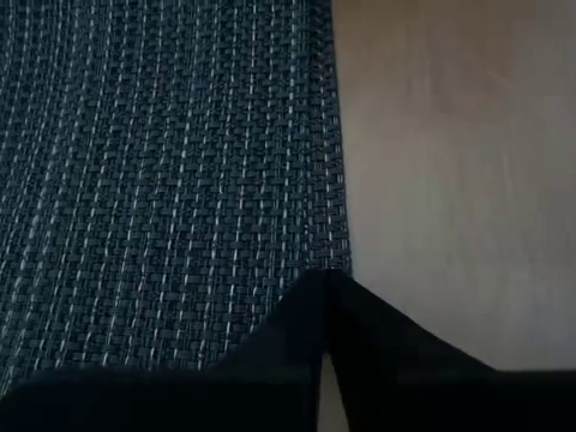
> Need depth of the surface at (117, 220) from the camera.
12.1 cm
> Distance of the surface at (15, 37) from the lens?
14.8 cm
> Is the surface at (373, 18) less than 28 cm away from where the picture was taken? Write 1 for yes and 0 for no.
1
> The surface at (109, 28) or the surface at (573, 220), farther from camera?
the surface at (109, 28)
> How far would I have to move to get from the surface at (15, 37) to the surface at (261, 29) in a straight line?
9.5 cm
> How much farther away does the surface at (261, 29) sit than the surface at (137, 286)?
2.5 cm
